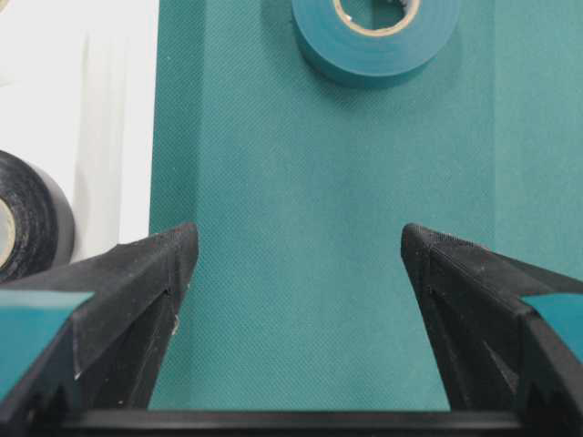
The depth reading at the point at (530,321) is 9.0 cm.
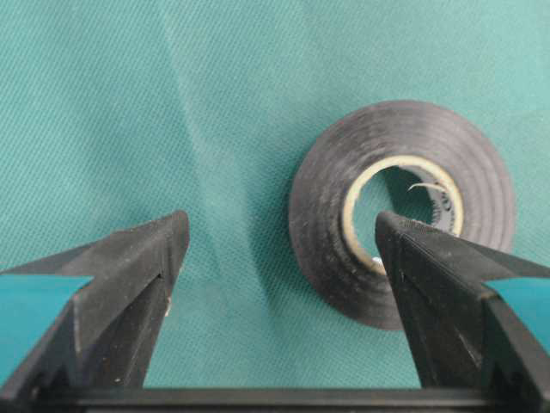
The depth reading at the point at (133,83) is 17.8 cm.
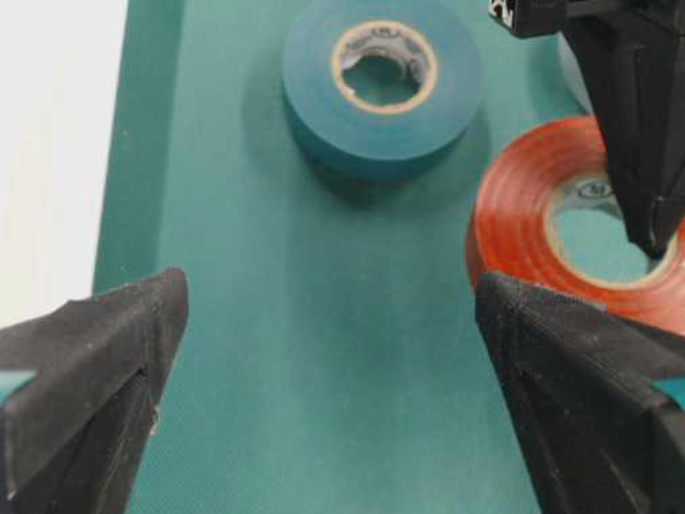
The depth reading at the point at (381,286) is 28.8 cm.
